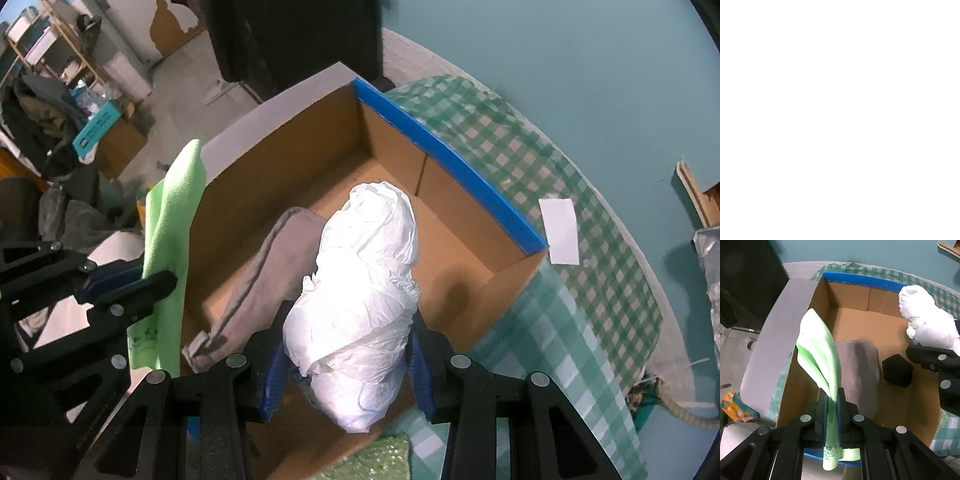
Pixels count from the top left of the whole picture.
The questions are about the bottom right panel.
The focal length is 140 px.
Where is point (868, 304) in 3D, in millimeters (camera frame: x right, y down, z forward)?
(67, -125, 291)

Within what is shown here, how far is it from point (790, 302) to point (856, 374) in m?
0.26

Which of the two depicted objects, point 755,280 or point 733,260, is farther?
point 755,280

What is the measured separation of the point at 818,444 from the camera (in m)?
0.07

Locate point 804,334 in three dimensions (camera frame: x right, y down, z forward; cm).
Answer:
(-3.0, -2.2, 11.4)

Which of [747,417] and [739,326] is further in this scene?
[739,326]

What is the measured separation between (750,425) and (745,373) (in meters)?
0.68

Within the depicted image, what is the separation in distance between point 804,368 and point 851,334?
212 millimetres

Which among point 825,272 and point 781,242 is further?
point 781,242

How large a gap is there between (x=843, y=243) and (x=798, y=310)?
2.010 ft

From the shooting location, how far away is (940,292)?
0.67m

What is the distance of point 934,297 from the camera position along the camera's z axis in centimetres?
19.7

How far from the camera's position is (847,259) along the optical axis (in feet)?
2.31

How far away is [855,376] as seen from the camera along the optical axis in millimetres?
244

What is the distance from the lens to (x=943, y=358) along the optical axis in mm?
79

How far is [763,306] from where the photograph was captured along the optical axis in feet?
2.46

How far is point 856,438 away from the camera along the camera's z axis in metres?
0.07
